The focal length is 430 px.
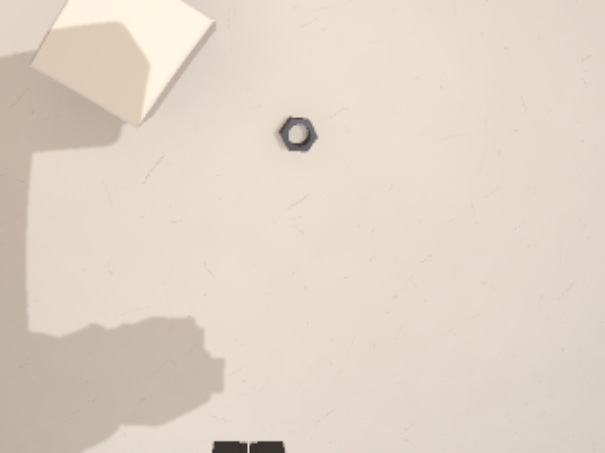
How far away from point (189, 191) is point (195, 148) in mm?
19

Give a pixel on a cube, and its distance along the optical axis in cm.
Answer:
(122, 40), 11.4 cm

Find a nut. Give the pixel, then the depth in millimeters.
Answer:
(309, 138), 173 millimeters

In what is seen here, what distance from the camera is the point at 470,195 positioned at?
20.0 cm

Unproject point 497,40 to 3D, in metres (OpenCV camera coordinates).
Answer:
(0.090, -0.087, 0.175)

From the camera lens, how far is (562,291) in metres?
0.234

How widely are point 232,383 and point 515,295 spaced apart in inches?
6.60

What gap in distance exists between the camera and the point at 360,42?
16.7cm

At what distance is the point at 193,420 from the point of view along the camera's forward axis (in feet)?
0.738

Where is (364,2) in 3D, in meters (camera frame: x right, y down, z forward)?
(0.028, -0.091, 0.161)

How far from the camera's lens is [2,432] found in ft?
0.679

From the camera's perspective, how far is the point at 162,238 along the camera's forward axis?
18.3cm

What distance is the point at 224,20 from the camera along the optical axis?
155 millimetres

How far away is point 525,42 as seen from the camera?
17.7 cm
